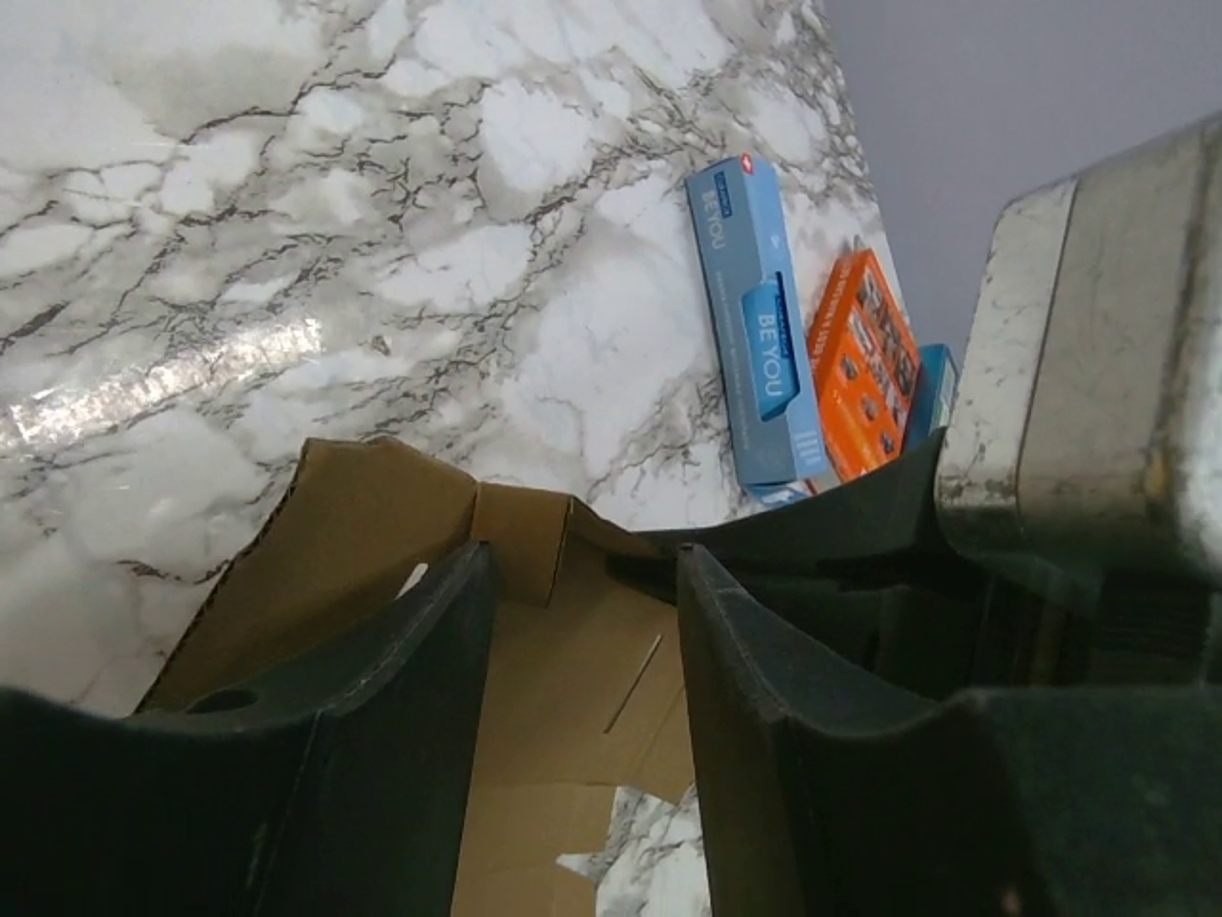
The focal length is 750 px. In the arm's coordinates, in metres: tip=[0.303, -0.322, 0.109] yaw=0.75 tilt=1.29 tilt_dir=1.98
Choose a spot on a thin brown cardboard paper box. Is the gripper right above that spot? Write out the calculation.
Thin brown cardboard paper box: at (583, 721)
Going straight down, the gripper lands at: (566, 563)
Error right in the image ≈ 0.078 m
Error up in the image ≈ -0.038 m
Image right, in the arm's axes = (cos(yaw), sin(yaw)) = (cos(0.75), sin(0.75)) = (0.732, 0.682)
Image up, in the arm's axes = (-sin(yaw), cos(yaw)) = (-0.682, 0.732)
Move = error right * image right + error up * image up = 0.078 * (0.732, 0.682) + (-0.038) * (-0.682, 0.732) = (0.083, 0.025) m
Target = tip + move = (0.303, -0.322) + (0.083, 0.025) = (0.386, -0.297) m
Distance to move = sqrt(0.083^2 + 0.025^2) = 0.087 m
Lined up (within 0.02 m)? 0.087 >= 0.02, so no
